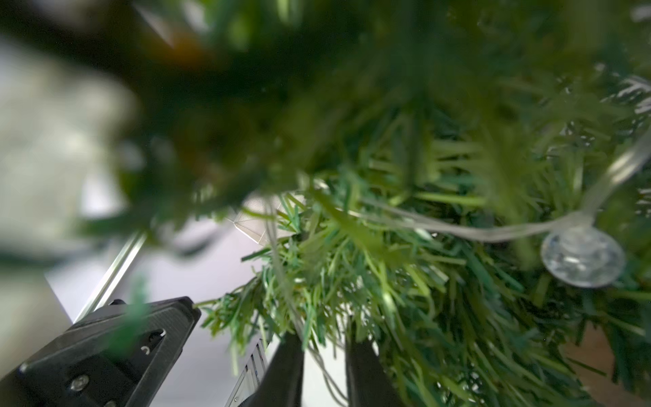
Is pixel (127, 273) nearer to the point the photo was taken from than pixel (97, 366)? Write 1 for yes and 0 for no.
0

Compared with pixel (129, 368), is pixel (344, 326) closer to the camera? Write 1 for yes and 0 for no.
1

Depth reading at pixel (184, 370) in m?
The camera is separated from pixel (184, 370) by 0.574 m.

What distance separates pixel (78, 275) from the camera in m?
Looking through the camera, pixel (78, 275) is about 0.476 m away.

